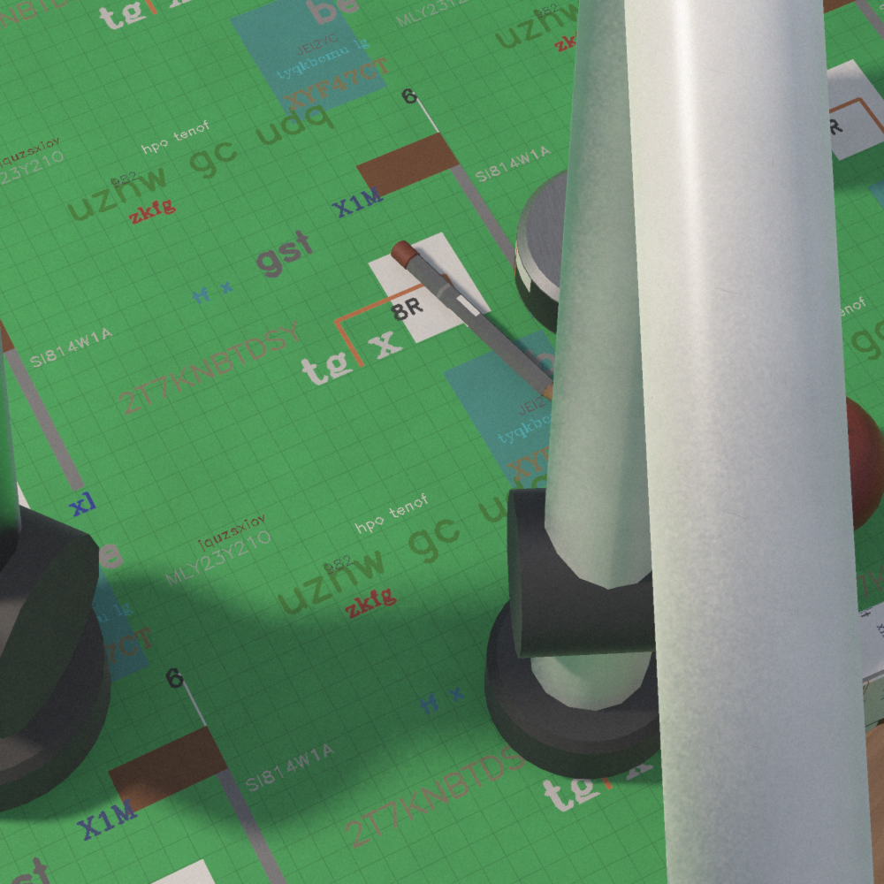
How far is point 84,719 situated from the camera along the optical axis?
95.7 cm

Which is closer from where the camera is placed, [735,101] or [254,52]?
[735,101]

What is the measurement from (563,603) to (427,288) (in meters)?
0.261

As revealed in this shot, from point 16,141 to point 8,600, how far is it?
0.342m

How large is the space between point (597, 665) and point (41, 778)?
22.9 centimetres

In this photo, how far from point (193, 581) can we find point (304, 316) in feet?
0.465

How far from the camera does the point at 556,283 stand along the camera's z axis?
41.77 inches

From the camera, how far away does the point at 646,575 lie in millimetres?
873

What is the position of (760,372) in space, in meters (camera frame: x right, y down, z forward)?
(0.074, -0.016, 0.553)

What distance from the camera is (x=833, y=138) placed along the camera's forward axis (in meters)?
1.147

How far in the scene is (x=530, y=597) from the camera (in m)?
0.872

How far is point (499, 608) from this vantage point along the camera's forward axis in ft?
3.348

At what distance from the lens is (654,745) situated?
974 mm

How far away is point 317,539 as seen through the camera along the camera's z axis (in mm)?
1035

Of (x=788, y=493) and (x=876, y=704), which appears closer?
(x=788, y=493)

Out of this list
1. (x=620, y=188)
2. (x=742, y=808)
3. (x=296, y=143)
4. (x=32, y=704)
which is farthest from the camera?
(x=296, y=143)

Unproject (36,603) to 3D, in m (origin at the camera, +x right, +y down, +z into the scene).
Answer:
(-0.149, 0.059, 0.876)
